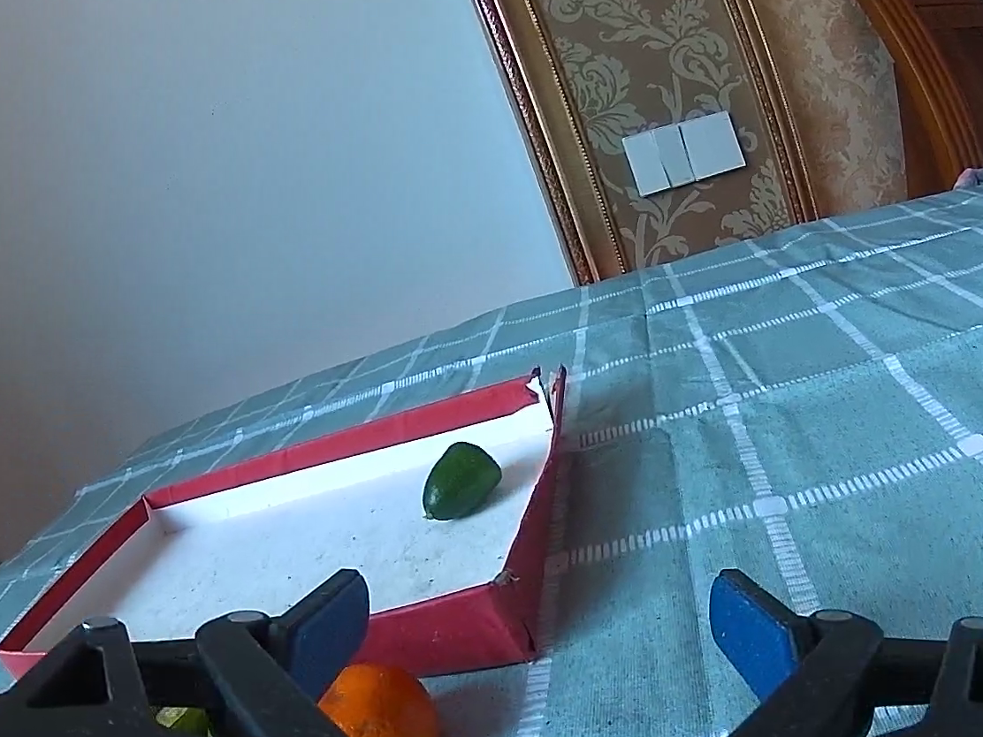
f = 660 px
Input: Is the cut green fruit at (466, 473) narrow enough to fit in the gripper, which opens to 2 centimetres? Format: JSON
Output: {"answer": false}
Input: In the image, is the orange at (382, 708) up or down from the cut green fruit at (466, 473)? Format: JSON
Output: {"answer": "down"}
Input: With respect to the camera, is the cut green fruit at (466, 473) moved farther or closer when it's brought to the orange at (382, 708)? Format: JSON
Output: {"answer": "closer"}
